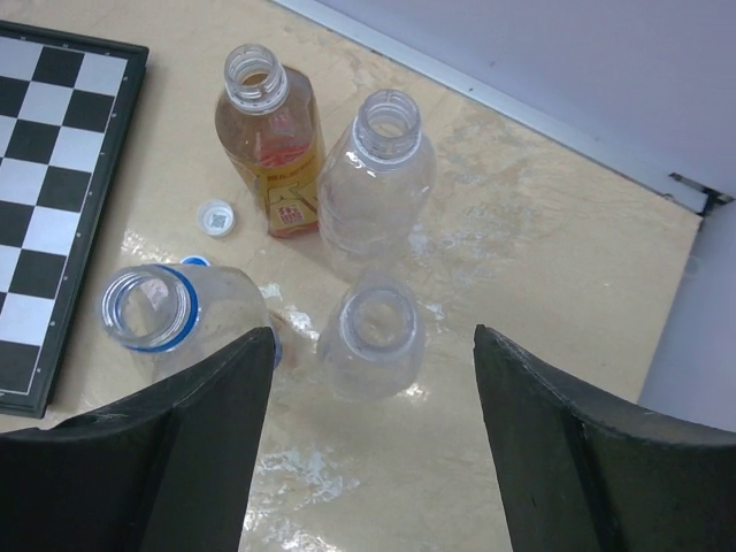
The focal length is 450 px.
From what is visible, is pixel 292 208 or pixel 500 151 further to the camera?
pixel 500 151

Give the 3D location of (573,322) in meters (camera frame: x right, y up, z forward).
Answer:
(0.172, -0.035, 0.395)

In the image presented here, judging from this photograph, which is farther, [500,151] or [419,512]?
[500,151]

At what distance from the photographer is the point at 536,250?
1.331 ft

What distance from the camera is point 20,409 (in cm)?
32.8

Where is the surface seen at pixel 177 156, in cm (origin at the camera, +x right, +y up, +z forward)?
(-17.5, 11.1, 39.5)

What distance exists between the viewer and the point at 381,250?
30.0cm

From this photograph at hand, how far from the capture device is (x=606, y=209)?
1.375 ft

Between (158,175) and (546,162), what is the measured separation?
35.2cm

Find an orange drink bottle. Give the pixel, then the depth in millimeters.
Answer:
[267,128], 240 millimeters

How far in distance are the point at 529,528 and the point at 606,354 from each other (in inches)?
13.37

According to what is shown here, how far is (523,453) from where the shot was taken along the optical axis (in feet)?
0.326

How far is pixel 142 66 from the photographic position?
38.8 cm

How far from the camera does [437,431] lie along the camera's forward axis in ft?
1.207

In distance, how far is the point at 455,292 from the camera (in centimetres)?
39.2

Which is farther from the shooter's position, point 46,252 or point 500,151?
point 500,151

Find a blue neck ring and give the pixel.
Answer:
(155,316)

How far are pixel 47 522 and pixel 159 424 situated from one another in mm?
21

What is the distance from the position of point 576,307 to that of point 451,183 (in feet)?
0.515
